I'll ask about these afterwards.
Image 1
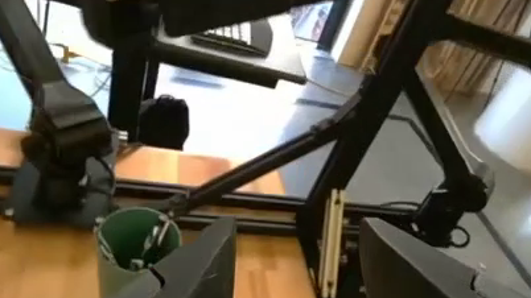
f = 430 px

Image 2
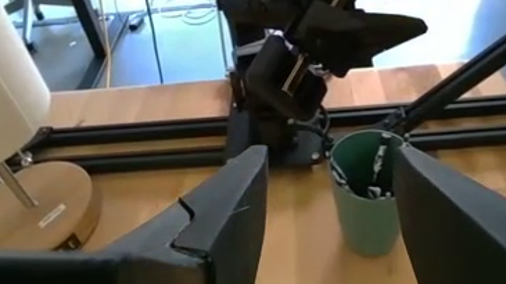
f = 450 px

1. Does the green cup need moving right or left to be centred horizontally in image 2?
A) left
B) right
A
